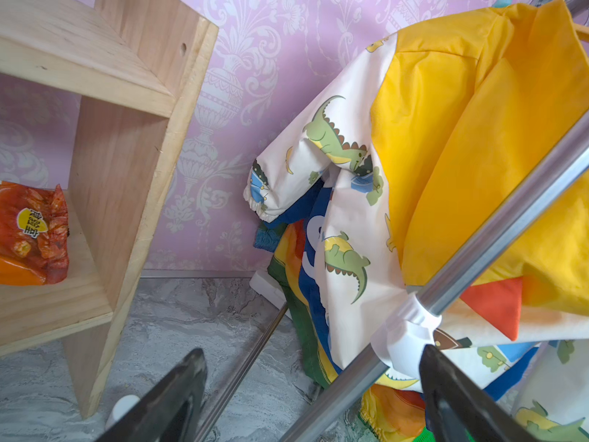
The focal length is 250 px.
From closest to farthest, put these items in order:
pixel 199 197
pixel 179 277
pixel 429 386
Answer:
1. pixel 429 386
2. pixel 199 197
3. pixel 179 277

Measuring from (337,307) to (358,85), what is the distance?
234mm

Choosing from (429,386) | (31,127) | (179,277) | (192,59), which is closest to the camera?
(429,386)

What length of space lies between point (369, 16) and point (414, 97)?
308mm

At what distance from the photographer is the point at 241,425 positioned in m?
0.435

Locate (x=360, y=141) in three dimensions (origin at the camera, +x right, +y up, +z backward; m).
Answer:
(0.076, 0.084, -0.274)

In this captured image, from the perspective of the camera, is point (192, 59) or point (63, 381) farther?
point (63, 381)

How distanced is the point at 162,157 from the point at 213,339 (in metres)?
0.438

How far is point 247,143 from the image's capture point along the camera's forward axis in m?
0.512

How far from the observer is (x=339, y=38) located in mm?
455

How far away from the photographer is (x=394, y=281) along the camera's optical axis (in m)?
0.255

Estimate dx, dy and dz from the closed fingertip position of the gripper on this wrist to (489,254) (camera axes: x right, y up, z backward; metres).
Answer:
(0.110, 0.030, -0.045)

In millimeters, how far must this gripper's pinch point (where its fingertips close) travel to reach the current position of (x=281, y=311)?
596

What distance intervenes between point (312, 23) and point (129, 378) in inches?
24.57

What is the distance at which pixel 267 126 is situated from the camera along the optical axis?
506mm

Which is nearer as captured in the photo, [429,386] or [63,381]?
[429,386]

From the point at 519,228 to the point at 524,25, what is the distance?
22.4 centimetres

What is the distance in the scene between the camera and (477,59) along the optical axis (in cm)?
23.1

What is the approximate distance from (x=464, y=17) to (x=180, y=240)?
60.8cm

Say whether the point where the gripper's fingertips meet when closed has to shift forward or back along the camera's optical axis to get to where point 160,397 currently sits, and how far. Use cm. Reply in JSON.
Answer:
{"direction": "back", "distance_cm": 2.2}

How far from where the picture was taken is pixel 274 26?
16.01 inches

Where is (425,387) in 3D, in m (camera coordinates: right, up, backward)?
(0.049, -0.058, -0.090)

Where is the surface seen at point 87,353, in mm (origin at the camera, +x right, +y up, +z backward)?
(-257, -155, -334)

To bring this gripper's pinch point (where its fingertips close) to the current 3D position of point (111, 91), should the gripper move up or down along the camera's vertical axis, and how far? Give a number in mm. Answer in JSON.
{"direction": "up", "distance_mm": 119}

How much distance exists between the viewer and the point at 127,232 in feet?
0.773

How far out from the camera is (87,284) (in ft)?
0.907

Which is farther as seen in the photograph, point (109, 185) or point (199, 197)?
point (199, 197)
